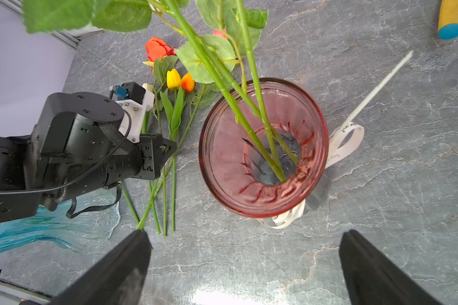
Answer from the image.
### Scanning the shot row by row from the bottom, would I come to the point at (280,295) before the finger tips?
Yes

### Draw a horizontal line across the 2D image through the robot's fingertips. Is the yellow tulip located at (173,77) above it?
Yes

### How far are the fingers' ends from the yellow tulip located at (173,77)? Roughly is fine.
Roughly 44 centimetres

